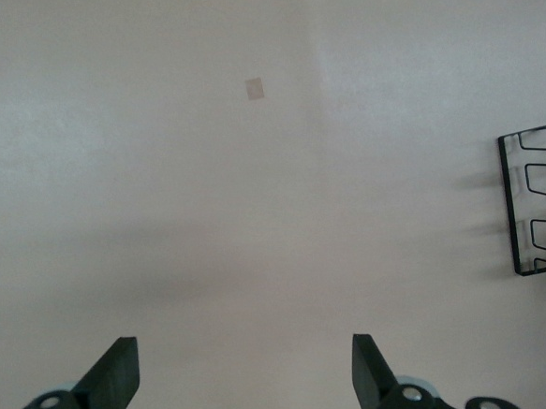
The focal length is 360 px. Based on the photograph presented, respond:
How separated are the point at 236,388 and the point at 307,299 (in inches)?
7.81

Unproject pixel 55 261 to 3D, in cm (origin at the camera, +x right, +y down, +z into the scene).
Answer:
(-34.7, 9.1, 57.2)

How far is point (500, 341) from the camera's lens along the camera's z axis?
60.6cm

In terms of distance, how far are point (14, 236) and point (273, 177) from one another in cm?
42.0

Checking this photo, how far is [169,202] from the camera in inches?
22.10

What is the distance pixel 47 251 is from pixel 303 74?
486 mm

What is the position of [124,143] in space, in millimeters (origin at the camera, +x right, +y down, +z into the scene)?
(-226, -92, 547)

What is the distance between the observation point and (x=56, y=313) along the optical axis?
585 mm

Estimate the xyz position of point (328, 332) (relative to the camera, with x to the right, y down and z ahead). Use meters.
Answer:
(0.091, 0.212, 0.598)

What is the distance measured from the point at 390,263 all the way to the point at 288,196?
19.6 centimetres

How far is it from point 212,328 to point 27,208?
348 mm

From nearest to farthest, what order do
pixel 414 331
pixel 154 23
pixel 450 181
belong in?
1. pixel 154 23
2. pixel 450 181
3. pixel 414 331

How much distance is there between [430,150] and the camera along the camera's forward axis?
21.88 inches

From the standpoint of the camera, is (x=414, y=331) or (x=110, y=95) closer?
(x=110, y=95)

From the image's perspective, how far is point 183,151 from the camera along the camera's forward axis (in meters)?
0.550

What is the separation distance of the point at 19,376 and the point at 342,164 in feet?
2.096

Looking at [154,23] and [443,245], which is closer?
[154,23]

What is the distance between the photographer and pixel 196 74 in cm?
53.3

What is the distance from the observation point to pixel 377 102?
544 mm

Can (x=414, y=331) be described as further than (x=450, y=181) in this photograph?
Yes

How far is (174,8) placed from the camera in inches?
20.45

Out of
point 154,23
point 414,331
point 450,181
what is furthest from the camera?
point 414,331

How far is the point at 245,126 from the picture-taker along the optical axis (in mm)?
546
